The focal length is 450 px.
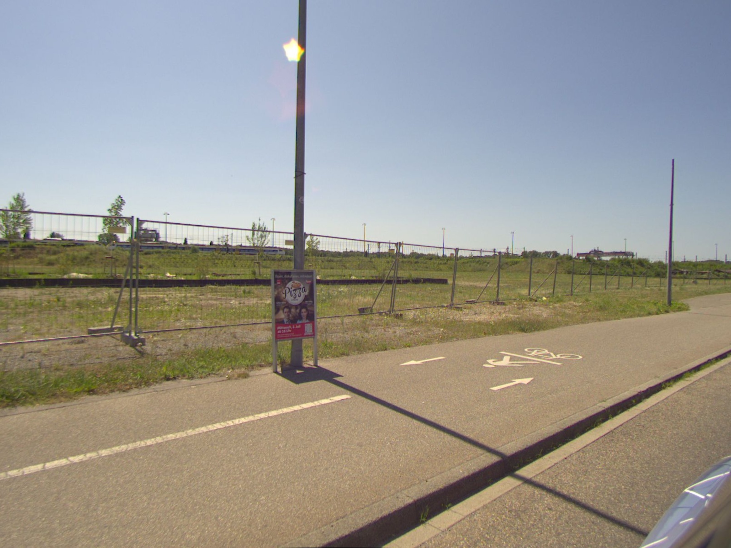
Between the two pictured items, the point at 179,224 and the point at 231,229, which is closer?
the point at 179,224

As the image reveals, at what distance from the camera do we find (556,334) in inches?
396

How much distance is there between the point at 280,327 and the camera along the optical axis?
5789 mm

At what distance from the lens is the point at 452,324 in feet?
36.5

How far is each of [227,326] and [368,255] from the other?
13.0ft

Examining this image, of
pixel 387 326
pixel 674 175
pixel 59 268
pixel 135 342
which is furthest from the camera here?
pixel 59 268

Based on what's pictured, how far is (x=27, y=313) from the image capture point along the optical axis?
41.4 ft

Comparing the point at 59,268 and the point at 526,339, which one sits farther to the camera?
the point at 59,268

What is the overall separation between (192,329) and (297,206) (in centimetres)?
425

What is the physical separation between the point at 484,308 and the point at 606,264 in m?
18.2

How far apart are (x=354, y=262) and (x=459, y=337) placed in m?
3.26

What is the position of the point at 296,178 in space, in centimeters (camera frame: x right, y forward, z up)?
(-91, 590, 120)

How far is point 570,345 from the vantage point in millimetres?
8665

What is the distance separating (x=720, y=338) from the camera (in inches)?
406

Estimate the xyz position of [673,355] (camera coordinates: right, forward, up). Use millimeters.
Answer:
(5137, 7966, -1321)

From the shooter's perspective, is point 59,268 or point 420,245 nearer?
point 420,245

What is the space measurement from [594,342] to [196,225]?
7860mm

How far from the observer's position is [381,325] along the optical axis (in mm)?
10755

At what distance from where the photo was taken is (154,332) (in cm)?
818

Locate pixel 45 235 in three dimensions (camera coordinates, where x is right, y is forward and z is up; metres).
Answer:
(-4.65, 6.28, 0.53)

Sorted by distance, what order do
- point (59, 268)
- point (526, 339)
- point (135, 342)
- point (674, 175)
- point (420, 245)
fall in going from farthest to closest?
1. point (59, 268)
2. point (674, 175)
3. point (420, 245)
4. point (526, 339)
5. point (135, 342)

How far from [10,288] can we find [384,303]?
67.0ft

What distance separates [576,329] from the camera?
10963 millimetres
